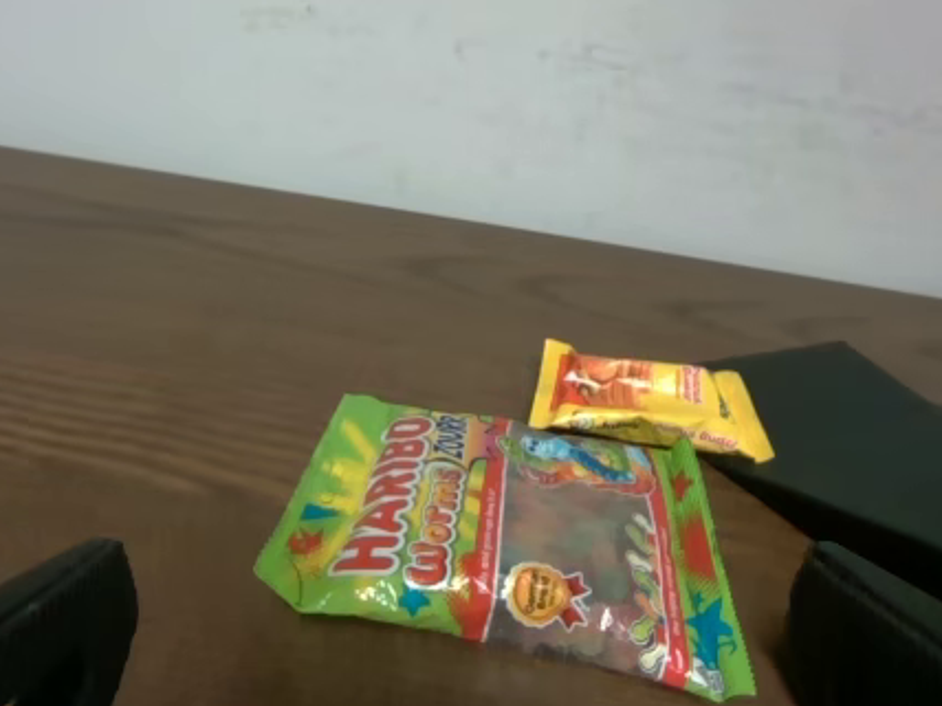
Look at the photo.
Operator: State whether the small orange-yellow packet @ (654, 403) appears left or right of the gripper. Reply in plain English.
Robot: Going by the photo, right.
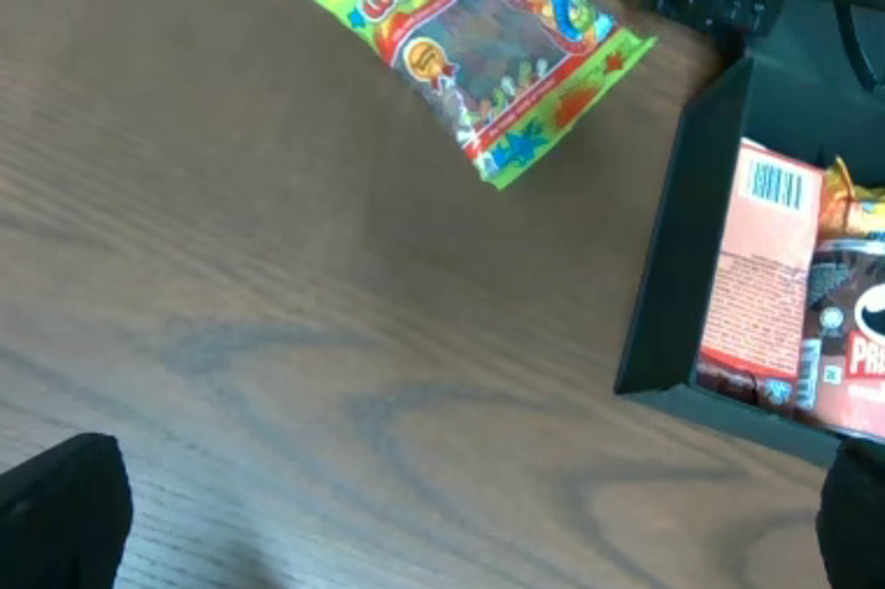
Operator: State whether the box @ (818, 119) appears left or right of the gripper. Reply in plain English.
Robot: Going by the photo, right.
